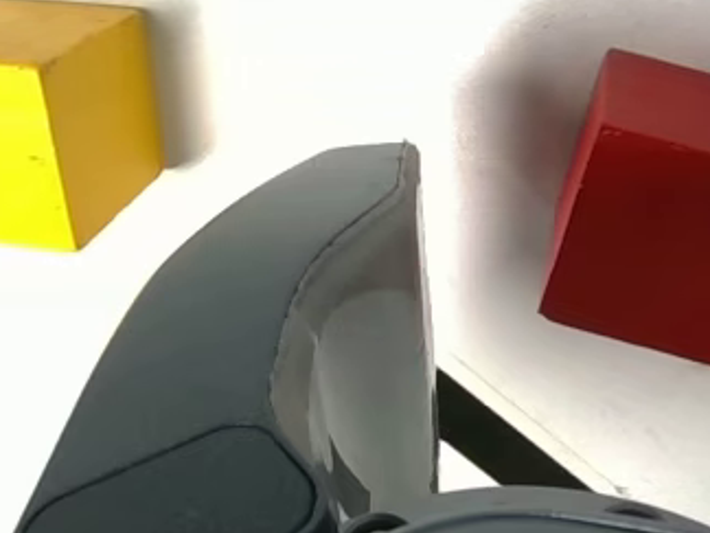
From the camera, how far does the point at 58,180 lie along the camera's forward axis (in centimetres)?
16.9

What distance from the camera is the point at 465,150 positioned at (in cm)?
18.6

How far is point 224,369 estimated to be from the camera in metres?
0.082

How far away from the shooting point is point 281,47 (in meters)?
0.185

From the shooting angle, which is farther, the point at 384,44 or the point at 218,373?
the point at 384,44

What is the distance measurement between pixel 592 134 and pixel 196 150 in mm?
101

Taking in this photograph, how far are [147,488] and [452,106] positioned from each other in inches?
4.99

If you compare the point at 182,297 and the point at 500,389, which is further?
the point at 500,389

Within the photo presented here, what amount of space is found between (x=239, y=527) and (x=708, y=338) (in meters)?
0.107

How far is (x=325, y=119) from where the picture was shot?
0.192m

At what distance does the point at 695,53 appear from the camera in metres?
0.161

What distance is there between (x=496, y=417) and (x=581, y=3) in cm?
10.9

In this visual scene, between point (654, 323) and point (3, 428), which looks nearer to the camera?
point (654, 323)

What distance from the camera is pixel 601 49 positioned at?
0.545 feet

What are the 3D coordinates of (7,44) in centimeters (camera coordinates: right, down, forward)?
(-6.7, -4.3, 16.8)

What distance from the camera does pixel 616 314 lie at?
150 mm

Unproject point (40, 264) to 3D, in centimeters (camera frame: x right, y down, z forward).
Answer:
(-8.5, -0.1, 23.8)

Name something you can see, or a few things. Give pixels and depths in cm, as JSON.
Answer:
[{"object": "yellow cube", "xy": [16, 119], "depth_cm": 16.4}, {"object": "red cube", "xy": [686, 211], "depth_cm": 13.6}]
